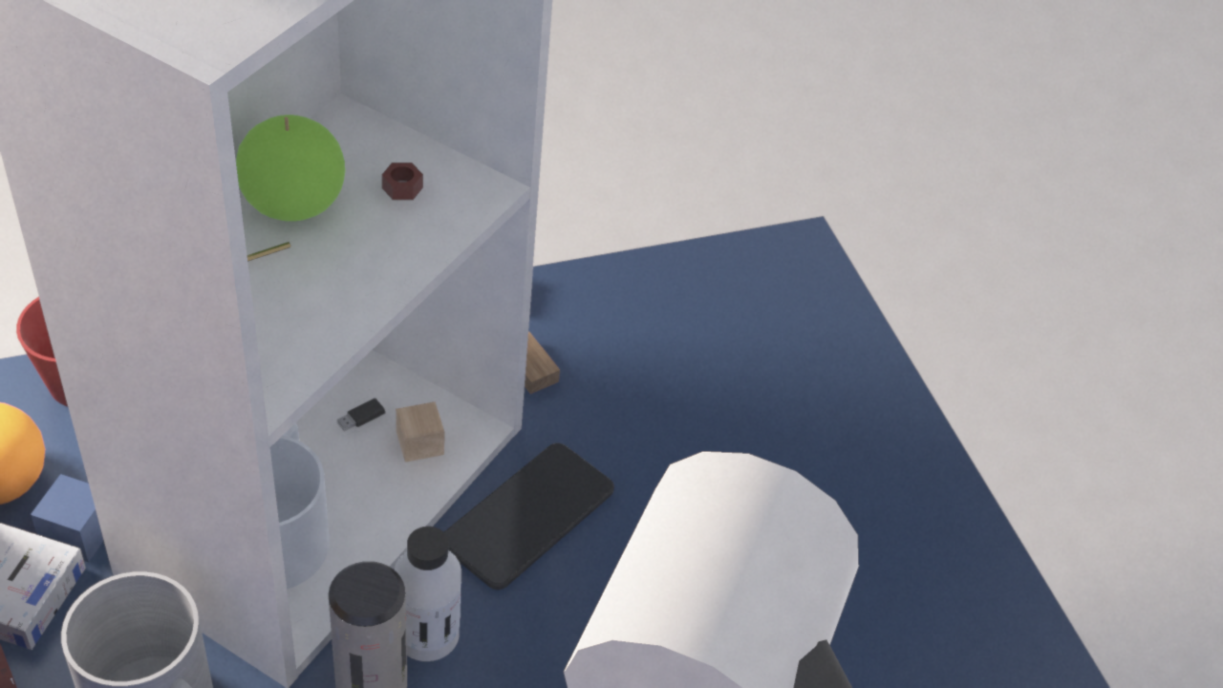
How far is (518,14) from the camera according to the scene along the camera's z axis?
1021mm

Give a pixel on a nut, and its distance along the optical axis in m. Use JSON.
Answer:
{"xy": [402, 174], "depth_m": 1.110}

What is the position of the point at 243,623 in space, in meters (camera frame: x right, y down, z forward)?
(-0.270, 0.205, 1.122)

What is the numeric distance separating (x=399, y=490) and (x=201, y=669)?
0.250 meters

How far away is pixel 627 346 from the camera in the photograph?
142.0cm

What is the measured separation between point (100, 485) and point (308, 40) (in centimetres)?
35.6

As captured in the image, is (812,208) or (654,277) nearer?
(654,277)

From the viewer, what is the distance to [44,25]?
779 millimetres

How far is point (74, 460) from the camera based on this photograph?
1277 mm

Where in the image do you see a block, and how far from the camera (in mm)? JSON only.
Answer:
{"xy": [69, 516], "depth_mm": 1188}

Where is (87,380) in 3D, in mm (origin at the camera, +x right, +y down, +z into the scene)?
(-347, 24, 1012)

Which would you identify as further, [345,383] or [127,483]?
[345,383]

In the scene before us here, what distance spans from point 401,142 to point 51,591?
0.432 metres

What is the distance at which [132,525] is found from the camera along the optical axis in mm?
1122

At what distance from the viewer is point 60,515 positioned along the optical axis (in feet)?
3.898

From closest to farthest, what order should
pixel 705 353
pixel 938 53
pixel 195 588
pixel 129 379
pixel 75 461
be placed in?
pixel 129 379 < pixel 195 588 < pixel 75 461 < pixel 705 353 < pixel 938 53

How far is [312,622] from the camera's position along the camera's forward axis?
46.46 inches

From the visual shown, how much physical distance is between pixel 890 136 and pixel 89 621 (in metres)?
1.915

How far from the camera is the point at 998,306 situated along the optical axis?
7.975ft
